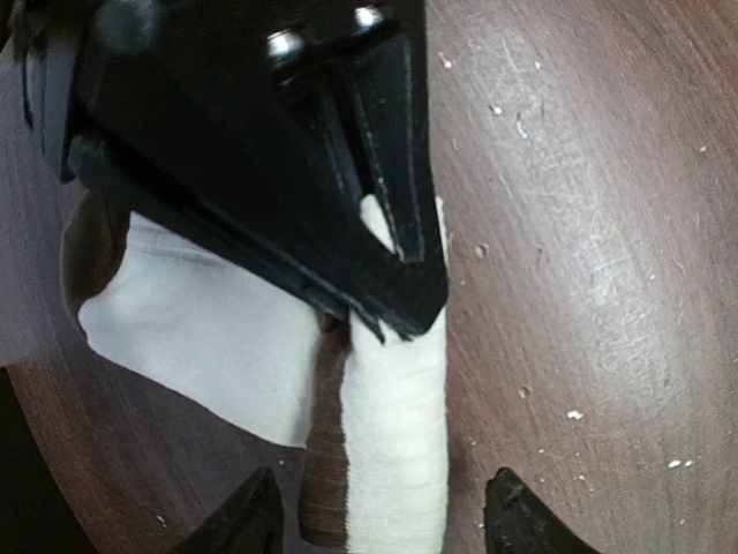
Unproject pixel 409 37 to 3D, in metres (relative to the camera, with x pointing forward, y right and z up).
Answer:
(0.062, 0.006, 0.047)

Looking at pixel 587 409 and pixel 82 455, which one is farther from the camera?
pixel 82 455

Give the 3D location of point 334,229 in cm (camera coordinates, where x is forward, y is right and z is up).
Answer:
(6.1, -0.7, 0.9)

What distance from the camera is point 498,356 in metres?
0.106

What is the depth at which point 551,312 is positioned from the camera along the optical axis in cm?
10.3

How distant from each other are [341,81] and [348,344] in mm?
57

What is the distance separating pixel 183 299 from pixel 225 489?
6.9cm

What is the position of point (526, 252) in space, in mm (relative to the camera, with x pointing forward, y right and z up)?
(103, 41, 10)

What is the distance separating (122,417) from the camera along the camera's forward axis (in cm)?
12.3

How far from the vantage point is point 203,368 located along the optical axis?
4.47 inches

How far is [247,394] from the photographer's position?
0.359 feet

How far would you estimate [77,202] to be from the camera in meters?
0.119

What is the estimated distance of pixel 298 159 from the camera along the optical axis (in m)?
0.049

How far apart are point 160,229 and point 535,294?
0.115m

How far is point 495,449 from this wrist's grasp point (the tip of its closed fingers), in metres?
0.037

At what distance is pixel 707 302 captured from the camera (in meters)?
0.096

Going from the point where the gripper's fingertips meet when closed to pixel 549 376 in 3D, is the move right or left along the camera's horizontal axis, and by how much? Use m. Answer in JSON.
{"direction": "right", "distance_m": 0.049}

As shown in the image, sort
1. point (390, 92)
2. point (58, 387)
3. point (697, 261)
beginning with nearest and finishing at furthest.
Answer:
point (390, 92) → point (697, 261) → point (58, 387)

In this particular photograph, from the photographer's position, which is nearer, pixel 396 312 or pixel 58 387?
pixel 396 312

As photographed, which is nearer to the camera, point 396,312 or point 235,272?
point 396,312

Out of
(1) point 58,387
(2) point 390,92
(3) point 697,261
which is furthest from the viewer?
(1) point 58,387

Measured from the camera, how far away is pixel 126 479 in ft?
0.411

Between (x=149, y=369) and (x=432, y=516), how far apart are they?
0.339 feet

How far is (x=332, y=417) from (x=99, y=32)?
0.083 metres

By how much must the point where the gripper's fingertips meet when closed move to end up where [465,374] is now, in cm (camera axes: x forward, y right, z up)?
(1.4, 2.4, 2.9)

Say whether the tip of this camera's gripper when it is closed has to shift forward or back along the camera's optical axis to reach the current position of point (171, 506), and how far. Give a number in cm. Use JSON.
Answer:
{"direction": "forward", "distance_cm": 3.0}

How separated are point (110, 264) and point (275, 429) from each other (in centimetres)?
8.1
